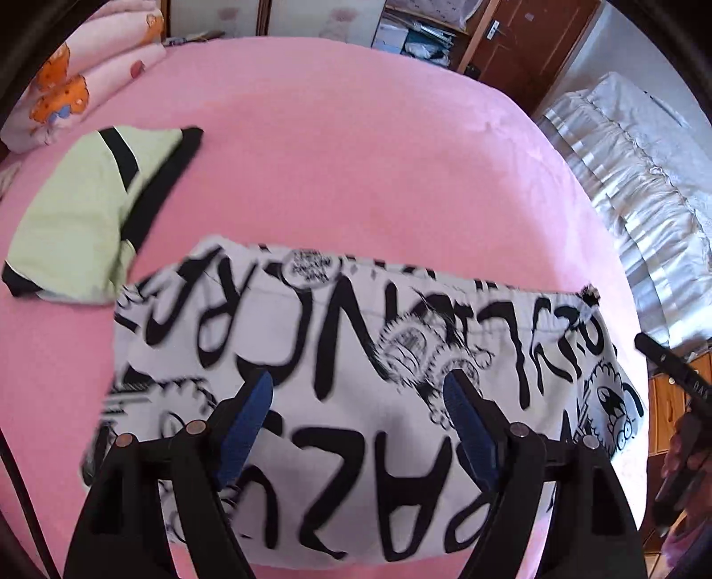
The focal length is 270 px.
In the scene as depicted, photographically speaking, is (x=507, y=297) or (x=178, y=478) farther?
(x=507, y=297)

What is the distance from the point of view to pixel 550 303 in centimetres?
28.5

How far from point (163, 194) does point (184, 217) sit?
5.4 cm

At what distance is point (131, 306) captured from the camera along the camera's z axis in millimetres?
178

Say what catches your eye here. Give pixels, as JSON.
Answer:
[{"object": "pink bed", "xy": [356, 156]}]

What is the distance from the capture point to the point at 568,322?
285mm

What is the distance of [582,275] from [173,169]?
28.17 inches

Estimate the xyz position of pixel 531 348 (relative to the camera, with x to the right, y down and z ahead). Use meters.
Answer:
(0.194, 0.052, 0.254)

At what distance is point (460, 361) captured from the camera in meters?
0.226

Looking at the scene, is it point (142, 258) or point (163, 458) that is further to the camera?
point (142, 258)

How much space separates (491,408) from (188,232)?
294 mm

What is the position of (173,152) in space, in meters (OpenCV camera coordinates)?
(-0.246, -0.201, 0.272)

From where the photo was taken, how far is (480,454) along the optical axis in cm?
7.3

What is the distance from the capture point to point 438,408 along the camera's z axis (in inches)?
7.99

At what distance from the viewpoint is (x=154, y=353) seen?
0.171 m

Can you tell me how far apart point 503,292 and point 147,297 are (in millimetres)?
354

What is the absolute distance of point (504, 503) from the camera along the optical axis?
0.044m
